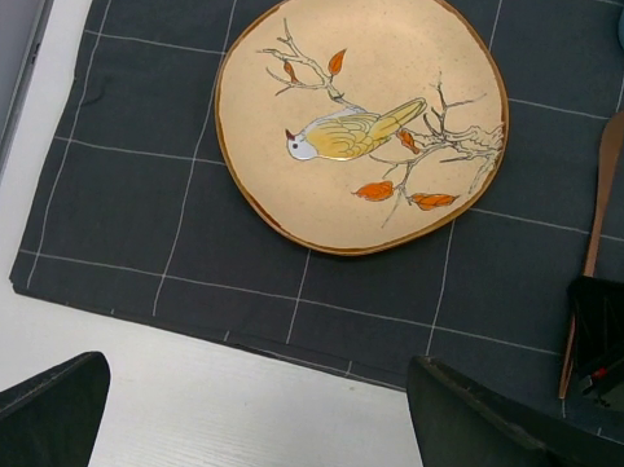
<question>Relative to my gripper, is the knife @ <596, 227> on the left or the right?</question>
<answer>Right.</answer>
